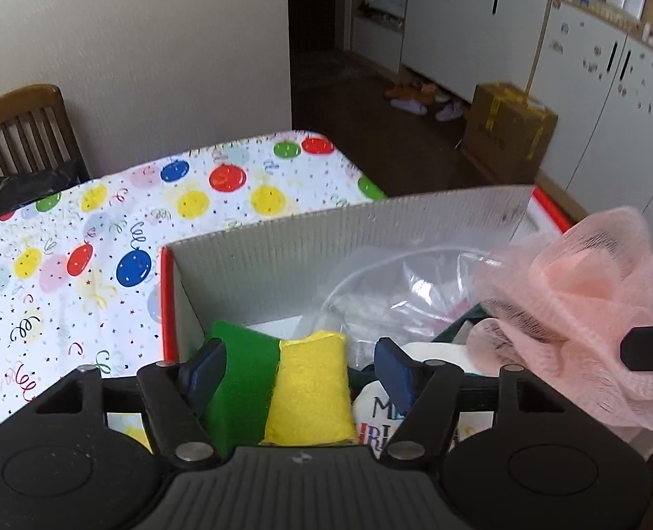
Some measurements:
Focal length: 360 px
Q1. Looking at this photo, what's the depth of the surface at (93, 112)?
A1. 0.859 meters.

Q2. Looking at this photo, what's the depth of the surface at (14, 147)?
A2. 0.750 meters.

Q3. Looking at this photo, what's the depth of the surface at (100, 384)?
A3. 0.078 meters.

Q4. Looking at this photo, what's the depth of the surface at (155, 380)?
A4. 0.086 meters.

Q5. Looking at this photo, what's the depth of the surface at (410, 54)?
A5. 2.106 meters.

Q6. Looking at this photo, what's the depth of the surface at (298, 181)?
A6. 0.410 meters.

